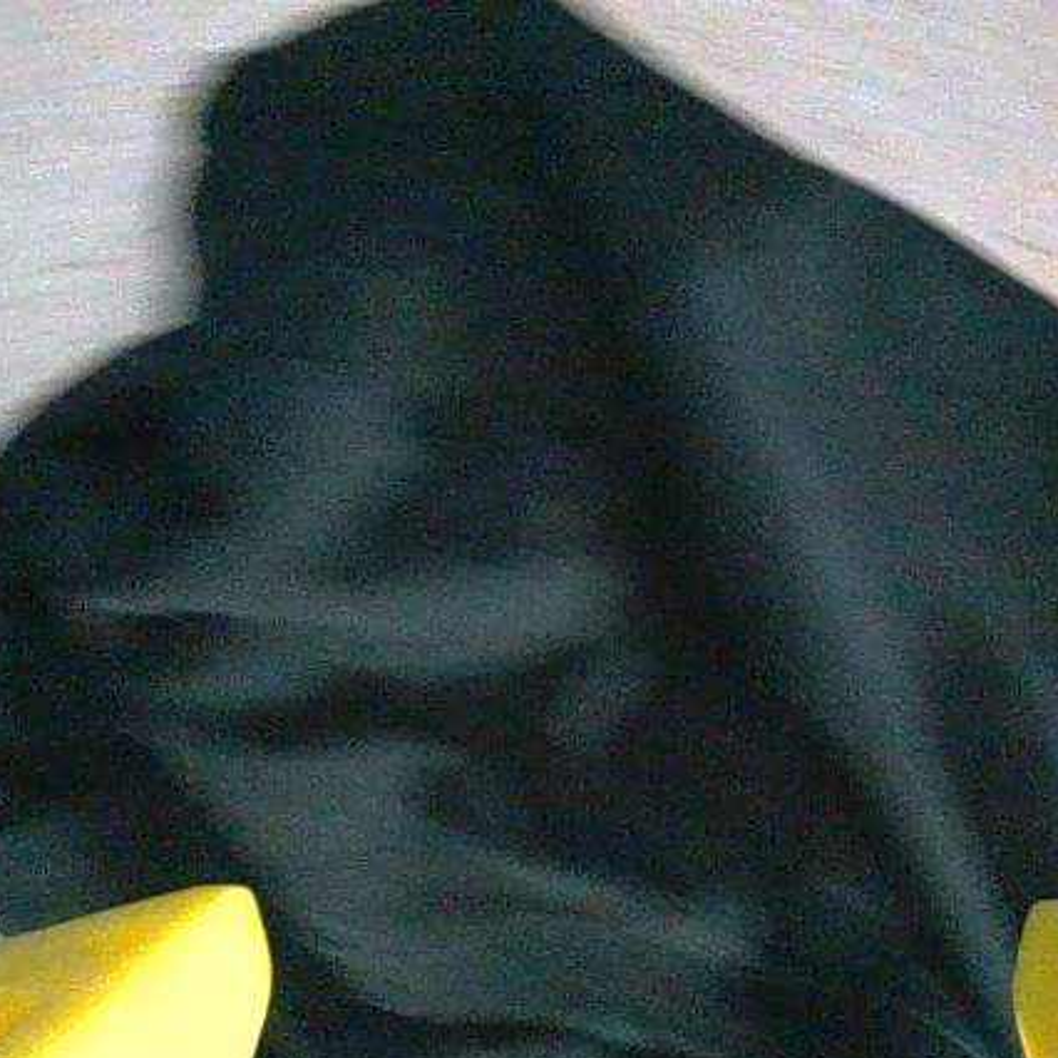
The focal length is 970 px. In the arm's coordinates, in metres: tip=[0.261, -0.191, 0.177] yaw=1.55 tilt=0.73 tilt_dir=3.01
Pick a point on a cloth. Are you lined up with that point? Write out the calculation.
Cloth: pixel (617, 577)
Where the gripper would land, going straight down: (591, 899)
Gap right in the image ≈ 0.005 m
Gap up in the image ≈ 0.065 m
Image right, in the arm's axes = (cos(yaw), sin(yaw)) = (cos(1.55), sin(1.55)) = (0.021, 1.000)
Image up, in the arm's axes = (-sin(yaw), cos(yaw)) = (-1.000, 0.021)
Move = gap right · image right + gap up · image up = 0.005 · (0.021, 1.000) + 0.065 · (-1.000, 0.021) = (-0.065, 0.006) m
Goal = tip + move = (0.261, -0.191) + (-0.065, 0.006) = (0.196, -0.185) m
Length of the move = √((-0.065)² + 0.006²) = 0.065 m
Lined up (within 0.02 m)? 0.065 ≥ 0.02, so no
